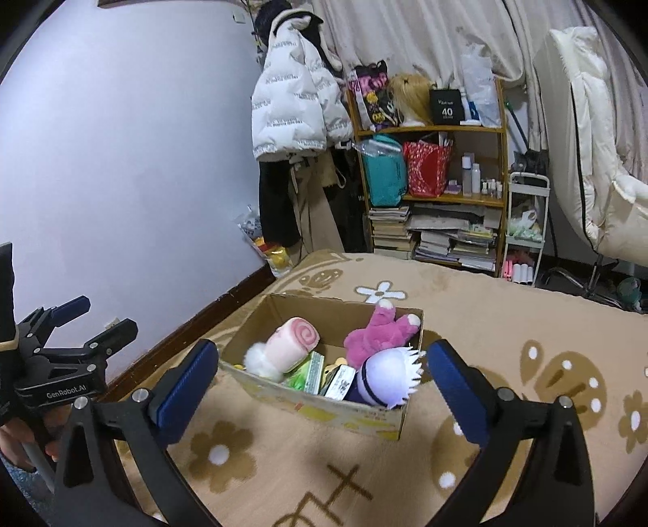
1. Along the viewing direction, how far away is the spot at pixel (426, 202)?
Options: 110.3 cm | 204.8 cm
110.3 cm
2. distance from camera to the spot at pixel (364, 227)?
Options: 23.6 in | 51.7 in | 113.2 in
51.7 in
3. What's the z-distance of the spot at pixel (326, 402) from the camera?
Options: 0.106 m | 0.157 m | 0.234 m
0.234 m
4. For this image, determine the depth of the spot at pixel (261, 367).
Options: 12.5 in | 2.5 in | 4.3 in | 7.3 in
12.5 in
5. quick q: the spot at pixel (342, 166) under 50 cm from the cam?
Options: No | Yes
No
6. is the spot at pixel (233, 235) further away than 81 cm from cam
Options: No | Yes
Yes
